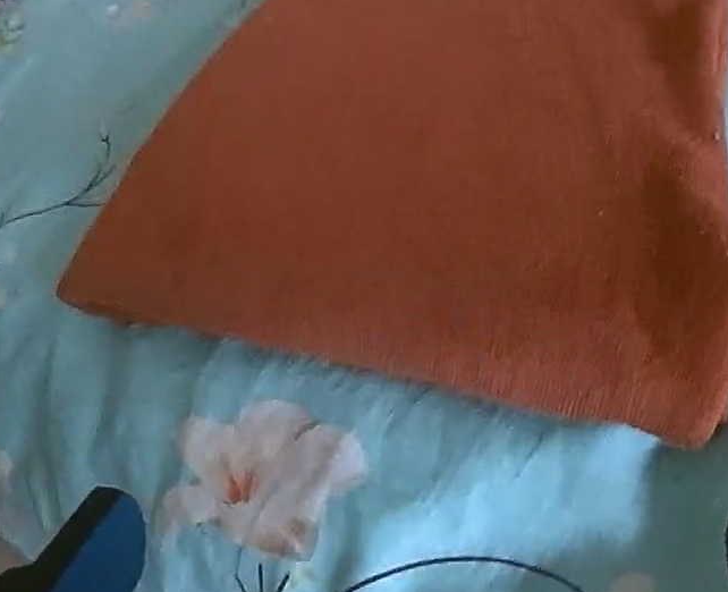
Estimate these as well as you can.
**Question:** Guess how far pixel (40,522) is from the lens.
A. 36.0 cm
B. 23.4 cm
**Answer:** B. 23.4 cm

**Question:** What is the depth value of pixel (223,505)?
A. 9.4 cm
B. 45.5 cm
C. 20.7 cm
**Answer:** C. 20.7 cm

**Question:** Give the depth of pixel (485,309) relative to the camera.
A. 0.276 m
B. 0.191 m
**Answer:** B. 0.191 m

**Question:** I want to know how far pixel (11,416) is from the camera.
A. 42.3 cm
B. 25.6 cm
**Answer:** B. 25.6 cm

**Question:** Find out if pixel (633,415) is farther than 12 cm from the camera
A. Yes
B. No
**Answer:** A. Yes

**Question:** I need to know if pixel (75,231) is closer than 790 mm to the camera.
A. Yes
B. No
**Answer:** A. Yes

